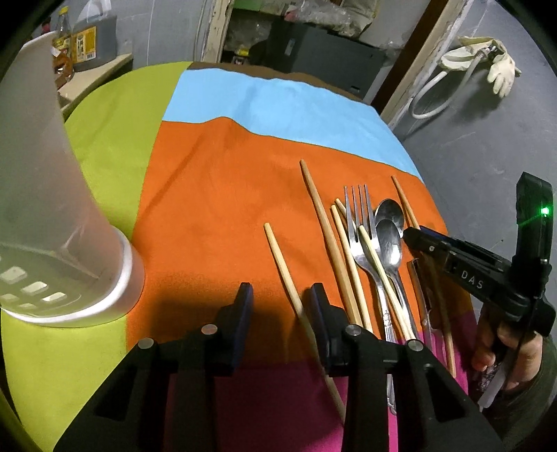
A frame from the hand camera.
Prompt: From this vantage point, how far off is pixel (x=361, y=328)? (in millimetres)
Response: That's 77 millimetres.

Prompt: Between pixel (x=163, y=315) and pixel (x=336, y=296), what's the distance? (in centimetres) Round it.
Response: It's about 11 centimetres.

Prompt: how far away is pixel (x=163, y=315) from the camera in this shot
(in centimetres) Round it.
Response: It's roughly 10 centimetres from the lens.

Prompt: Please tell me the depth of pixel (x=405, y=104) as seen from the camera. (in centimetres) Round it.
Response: 61 centimetres.

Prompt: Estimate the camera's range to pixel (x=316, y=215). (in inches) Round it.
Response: Pixel (x=316, y=215) sits about 6 inches away.

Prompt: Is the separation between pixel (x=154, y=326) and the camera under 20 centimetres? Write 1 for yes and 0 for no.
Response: 1

